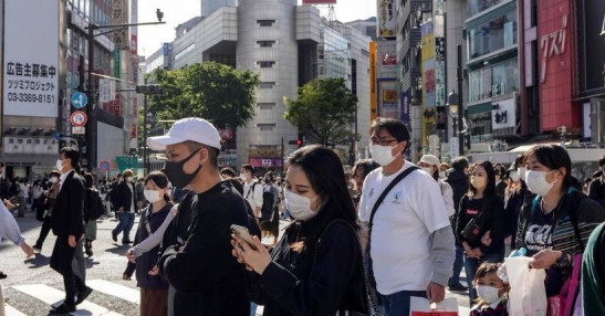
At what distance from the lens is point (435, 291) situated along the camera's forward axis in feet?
15.5

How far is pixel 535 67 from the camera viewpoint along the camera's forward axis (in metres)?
40.7

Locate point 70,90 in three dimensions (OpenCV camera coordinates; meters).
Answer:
(-15.31, -4.48, 50.43)

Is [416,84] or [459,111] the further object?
[416,84]

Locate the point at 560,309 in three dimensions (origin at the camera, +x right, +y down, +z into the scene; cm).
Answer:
(140, 83, 418)

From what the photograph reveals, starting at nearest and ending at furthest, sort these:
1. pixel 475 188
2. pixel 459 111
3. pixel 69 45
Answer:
pixel 475 188
pixel 459 111
pixel 69 45

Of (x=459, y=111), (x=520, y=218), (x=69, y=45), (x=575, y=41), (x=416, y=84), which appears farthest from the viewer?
(x=416, y=84)

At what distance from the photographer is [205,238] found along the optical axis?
342cm

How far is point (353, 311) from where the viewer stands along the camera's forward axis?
3.14 meters

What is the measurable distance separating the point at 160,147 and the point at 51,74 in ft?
150

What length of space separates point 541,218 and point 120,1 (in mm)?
77280

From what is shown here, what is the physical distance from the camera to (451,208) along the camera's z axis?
928 cm

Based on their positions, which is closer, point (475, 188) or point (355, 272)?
point (355, 272)

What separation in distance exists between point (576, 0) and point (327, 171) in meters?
37.4

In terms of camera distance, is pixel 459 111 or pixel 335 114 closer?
pixel 459 111

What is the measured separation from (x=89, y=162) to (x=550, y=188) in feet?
78.1

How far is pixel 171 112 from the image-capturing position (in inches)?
2427

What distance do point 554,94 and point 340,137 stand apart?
114 feet

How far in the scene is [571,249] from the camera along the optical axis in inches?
170

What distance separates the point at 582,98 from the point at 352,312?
3644cm

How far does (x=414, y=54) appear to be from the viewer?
217 ft

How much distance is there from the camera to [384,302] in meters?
5.04

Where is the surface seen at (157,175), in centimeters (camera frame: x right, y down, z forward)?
(-144, 17, 761)
